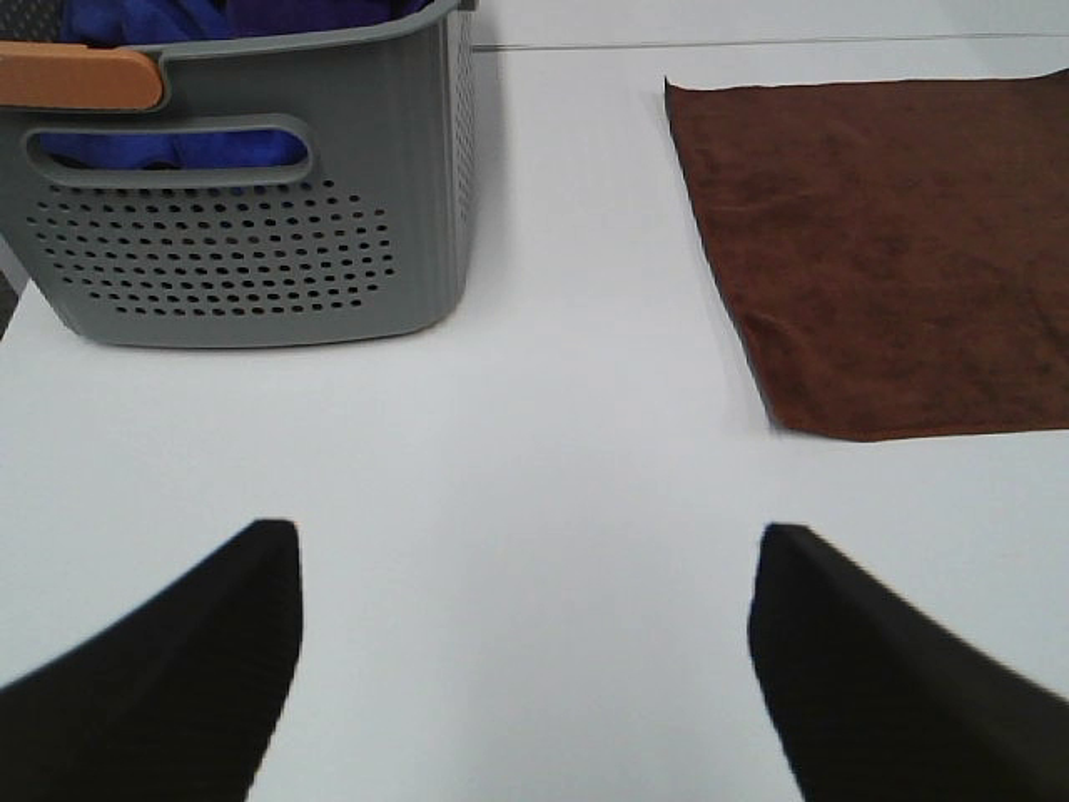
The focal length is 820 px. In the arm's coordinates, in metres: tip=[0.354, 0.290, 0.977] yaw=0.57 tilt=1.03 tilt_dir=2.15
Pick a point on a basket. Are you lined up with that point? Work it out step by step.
Basket: pixel (251, 251)
Spot straight below the gripper: below the image
Offset right in the image ≈ -0.136 m
Offset up in the image ≈ 0.247 m
Image right, in the arm's axes = (cos(yaw), sin(yaw)) = (cos(0.57), sin(0.57)) = (0.842, 0.540)
Image up, in the arm's axes = (-sin(yaw), cos(yaw)) = (-0.540, 0.842)
Move = offset right · image right + offset up · image up = -0.136 · (0.842, 0.540) + 0.247 · (-0.540, 0.842) = (-0.248, 0.135) m
Goal = tip + move = (0.354, 0.290) + (-0.248, 0.135) = (0.106, 0.425) m
Distance to move = √((-0.248)² + 0.135²) = 0.282 m
Lined up (within 0.02 m)? 0.282 ≥ 0.02, so no
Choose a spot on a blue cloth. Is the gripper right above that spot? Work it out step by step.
Blue cloth: pixel (186, 154)
Spot straight below the gripper: below the image
Offset right in the image ≈ -0.161 m
Offset up in the image ≈ 0.270 m
Image right, in the arm's axes = (cos(yaw), sin(yaw)) = (cos(0.57), sin(0.57)) = (0.842, 0.540)
Image up, in the arm's axes = (-sin(yaw), cos(yaw)) = (-0.540, 0.842)
Move = offset right · image right + offset up · image up = -0.161 · (0.842, 0.540) + 0.270 · (-0.540, 0.842) = (-0.281, 0.140) m
Goal = tip + move = (0.354, 0.290) + (-0.281, 0.140) = (0.073, 0.430) m
Distance to move = √((-0.281)² + 0.140²) = 0.314 m
Lined up (within 0.02 m)? 0.314 ≥ 0.02, so no
